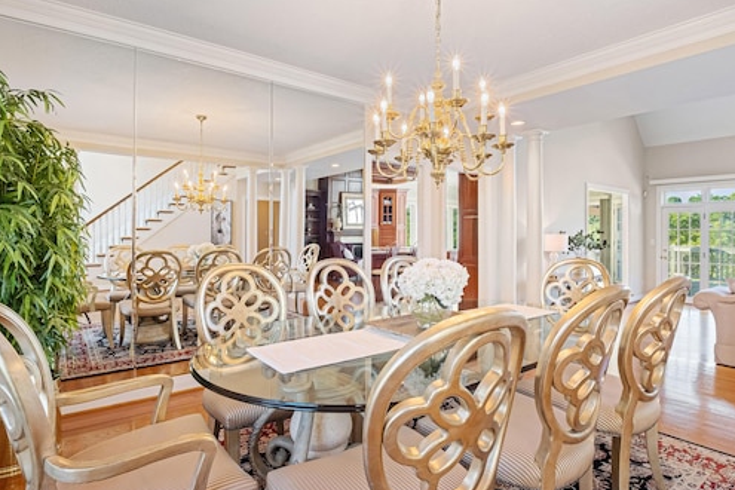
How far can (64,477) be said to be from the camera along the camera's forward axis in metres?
0.99

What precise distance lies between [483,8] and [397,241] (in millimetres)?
4228

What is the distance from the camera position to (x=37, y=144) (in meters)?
2.12

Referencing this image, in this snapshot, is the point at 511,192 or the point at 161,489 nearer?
the point at 161,489

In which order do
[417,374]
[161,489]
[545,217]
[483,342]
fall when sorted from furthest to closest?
[545,217] → [417,374] → [161,489] → [483,342]

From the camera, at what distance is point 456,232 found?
707cm

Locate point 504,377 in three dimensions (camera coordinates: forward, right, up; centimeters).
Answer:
(102, 32, -31)

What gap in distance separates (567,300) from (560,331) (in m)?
1.97

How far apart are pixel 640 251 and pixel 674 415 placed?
6.43m

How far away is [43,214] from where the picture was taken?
6.90 feet

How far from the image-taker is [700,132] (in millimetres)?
7667

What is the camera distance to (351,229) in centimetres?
465

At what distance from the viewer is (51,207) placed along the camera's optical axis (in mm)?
2015

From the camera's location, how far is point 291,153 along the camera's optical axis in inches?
158

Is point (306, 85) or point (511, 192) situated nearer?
point (306, 85)

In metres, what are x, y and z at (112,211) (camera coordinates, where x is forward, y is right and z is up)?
(3.07, -1.80, 0.24)

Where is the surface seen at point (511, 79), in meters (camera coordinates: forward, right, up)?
(3.87, 1.30, 1.49)

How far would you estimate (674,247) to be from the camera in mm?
8086

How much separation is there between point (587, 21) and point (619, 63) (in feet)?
2.09

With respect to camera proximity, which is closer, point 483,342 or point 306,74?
point 483,342

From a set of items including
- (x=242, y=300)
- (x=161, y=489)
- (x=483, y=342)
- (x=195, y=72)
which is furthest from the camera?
(x=195, y=72)

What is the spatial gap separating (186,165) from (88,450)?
97.8 inches

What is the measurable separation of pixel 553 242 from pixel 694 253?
13.8ft
